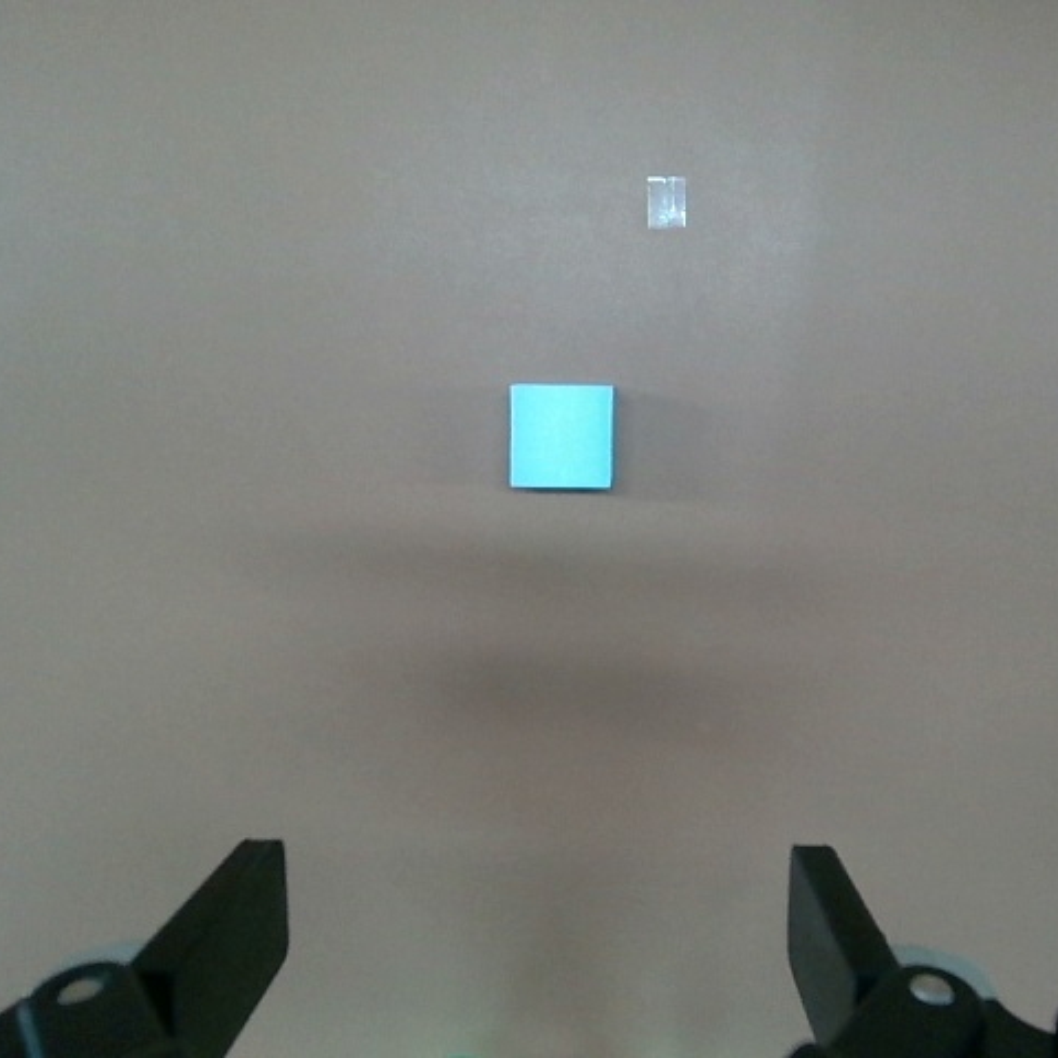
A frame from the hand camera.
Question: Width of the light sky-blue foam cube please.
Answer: 60 millimetres.

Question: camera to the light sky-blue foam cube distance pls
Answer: 505 millimetres.

